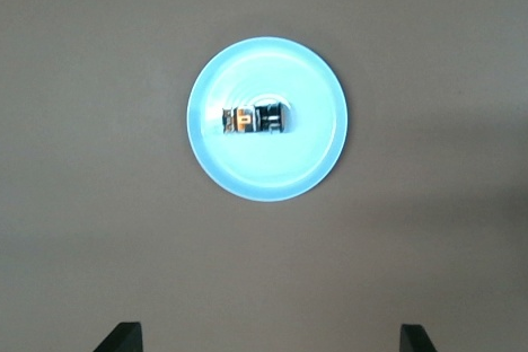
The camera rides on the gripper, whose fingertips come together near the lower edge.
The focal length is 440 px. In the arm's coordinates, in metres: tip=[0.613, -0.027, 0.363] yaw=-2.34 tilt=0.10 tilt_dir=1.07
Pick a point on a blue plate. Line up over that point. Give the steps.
Blue plate: pixel (264, 166)
Spot straight below the gripper: (320, 199)
Offset right in the image ~ -0.066 m
Offset up in the image ~ 0.042 m
Image right, in the arm's axes = (cos(yaw), sin(yaw)) = (cos(-2.34), sin(-2.34)) = (-0.696, -0.718)
Image up, in the arm's axes = (-sin(yaw), cos(yaw)) = (0.718, -0.696)
Move = offset right * image right + offset up * image up = -0.066 * (-0.696, -0.718) + 0.042 * (0.718, -0.696) = (0.076, 0.018) m
Goal = tip + move = (0.613, -0.027) + (0.076, 0.018) = (0.689, -0.009) m
Distance to move = sqrt(0.076**2 + 0.018**2) = 0.078 m
Lined up to begin with (within 0.02 m)? 0.078 >= 0.02, so no
